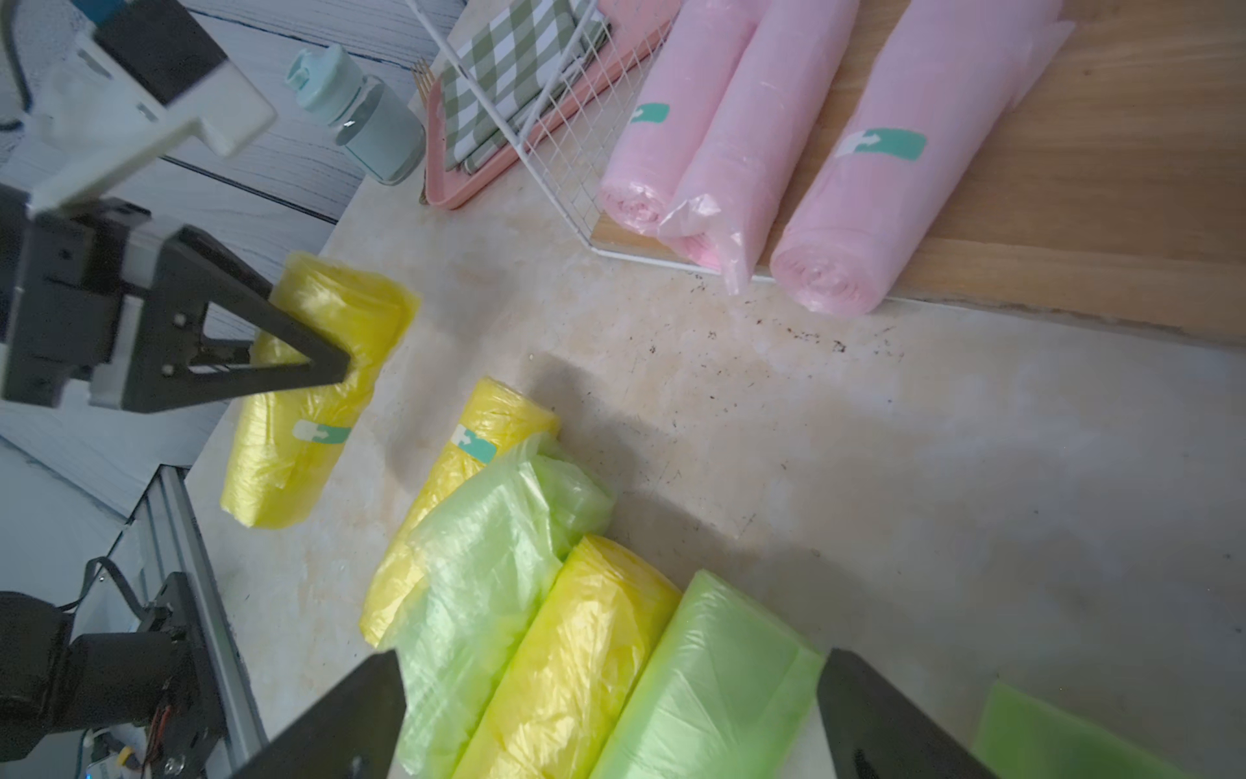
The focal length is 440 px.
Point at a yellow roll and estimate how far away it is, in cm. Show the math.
Location: (555, 707)
Endpoints: (516, 651), (623, 707)
Size in pixels = sqrt((623 - 516)**2 + (707 - 651)**2) = 121 px
Real size ~ 4.5 cm
Distance = focal length * real size / size in pixels = 440 * 4.5 / 121 = 16.4 cm
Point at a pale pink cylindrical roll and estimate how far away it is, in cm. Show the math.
Location: (967, 55)
Endpoints: (860, 102), (962, 174)
Size in pixels = sqrt((962 - 860)**2 + (174 - 102)**2) = 125 px
Real size ~ 4.4 cm
Distance = focal length * real size / size in pixels = 440 * 4.4 / 125 = 15.5 cm
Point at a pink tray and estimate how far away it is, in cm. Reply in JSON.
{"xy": [451, 190], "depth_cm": 40.3}
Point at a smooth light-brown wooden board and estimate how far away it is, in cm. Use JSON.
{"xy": [1092, 220], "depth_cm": 15.3}
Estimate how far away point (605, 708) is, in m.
0.152
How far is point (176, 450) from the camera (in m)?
0.545
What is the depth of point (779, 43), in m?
0.195
